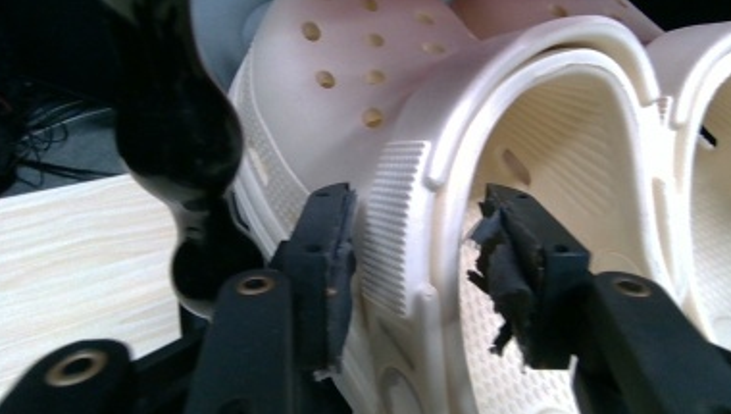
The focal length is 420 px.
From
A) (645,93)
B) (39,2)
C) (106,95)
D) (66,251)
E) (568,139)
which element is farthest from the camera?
(106,95)

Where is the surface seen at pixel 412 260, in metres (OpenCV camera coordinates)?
(0.010, 0.011, 0.085)

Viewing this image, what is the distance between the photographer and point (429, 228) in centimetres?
8.5

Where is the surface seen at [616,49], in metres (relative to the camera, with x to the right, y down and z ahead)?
(0.064, -0.040, 0.102)

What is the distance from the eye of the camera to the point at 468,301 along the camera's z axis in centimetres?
13.9

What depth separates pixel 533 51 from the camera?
0.300ft

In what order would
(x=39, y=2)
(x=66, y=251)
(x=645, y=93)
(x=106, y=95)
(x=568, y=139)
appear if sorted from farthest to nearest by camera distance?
(x=106, y=95) → (x=39, y=2) → (x=66, y=251) → (x=568, y=139) → (x=645, y=93)

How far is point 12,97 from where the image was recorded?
57.89 inches

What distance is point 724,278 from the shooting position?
16.4 centimetres

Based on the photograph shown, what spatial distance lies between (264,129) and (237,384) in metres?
0.103

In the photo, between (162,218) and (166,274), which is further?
(162,218)

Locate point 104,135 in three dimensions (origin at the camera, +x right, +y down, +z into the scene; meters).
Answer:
(-0.939, -0.258, 1.533)

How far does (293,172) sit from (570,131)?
0.287 ft

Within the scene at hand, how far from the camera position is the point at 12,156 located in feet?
4.501

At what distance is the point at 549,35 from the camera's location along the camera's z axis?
0.301 ft

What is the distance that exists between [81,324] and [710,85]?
36.7 centimetres

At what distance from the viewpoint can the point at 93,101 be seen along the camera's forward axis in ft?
5.222

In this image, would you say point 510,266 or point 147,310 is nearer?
point 510,266

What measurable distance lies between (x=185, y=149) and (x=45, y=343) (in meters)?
0.312

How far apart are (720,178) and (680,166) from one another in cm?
9.0

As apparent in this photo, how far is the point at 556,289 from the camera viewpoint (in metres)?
0.072

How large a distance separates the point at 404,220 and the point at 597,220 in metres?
0.073

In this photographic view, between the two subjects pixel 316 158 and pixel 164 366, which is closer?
pixel 164 366
